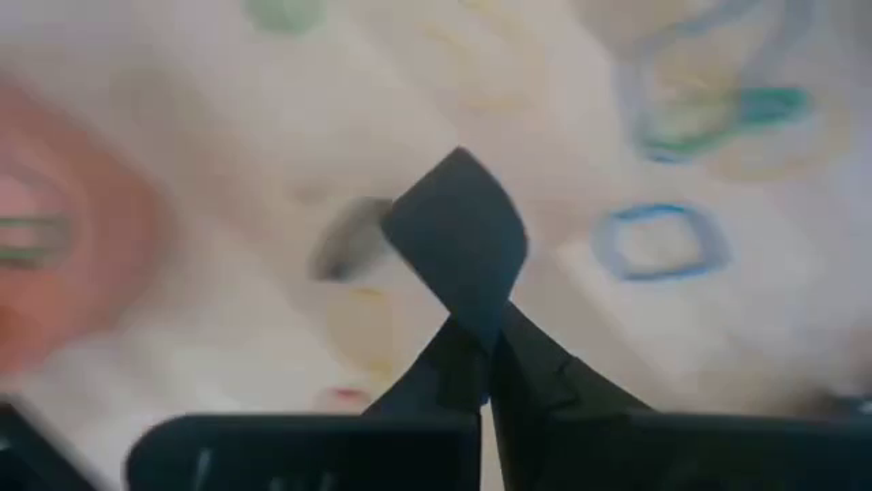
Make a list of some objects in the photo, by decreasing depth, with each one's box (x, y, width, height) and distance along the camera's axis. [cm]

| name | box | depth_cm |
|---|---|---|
| yellow rubber band | [332, 288, 64, 98] | 27.4 |
| blue rubber band | [591, 203, 138, 79] | 25.3 |
| pink bowl | [0, 76, 162, 296] | 25.2 |
| yellow rubber band | [706, 97, 147, 86] | 24.2 |
| yellow rubber band | [424, 0, 121, 112] | 24.1 |

